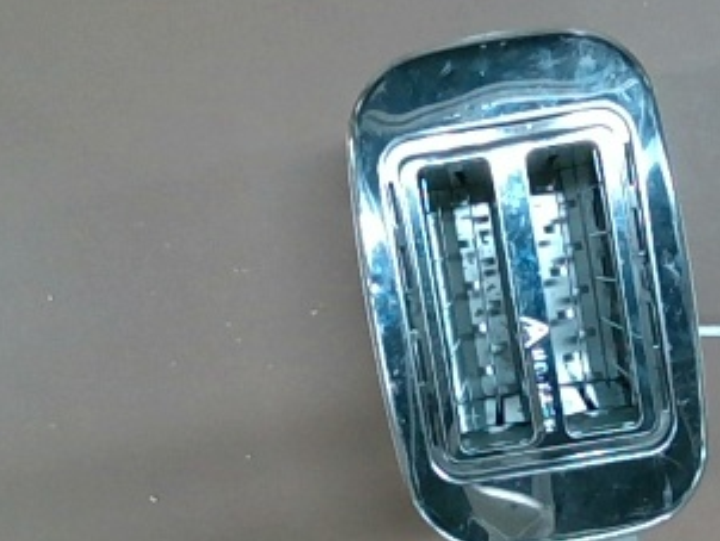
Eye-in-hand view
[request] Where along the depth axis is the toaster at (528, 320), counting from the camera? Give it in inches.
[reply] 17.1 inches.
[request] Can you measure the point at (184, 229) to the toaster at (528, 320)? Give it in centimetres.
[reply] Around 29.3 centimetres, point to point.
